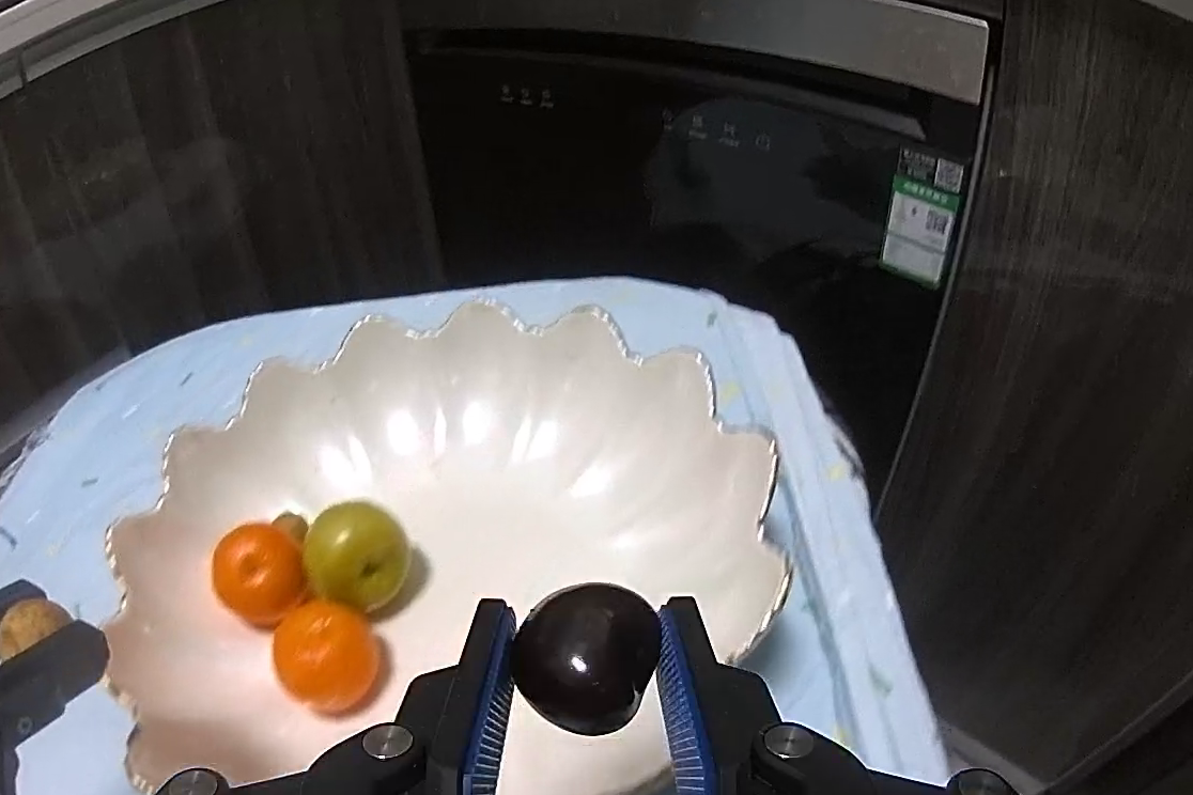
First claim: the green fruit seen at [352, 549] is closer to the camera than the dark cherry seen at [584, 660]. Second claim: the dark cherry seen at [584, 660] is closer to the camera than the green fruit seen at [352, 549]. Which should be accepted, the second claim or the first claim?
The second claim.
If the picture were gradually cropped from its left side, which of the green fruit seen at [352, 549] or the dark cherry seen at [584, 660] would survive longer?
The dark cherry.
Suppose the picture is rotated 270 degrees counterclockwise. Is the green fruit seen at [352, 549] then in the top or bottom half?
Top.
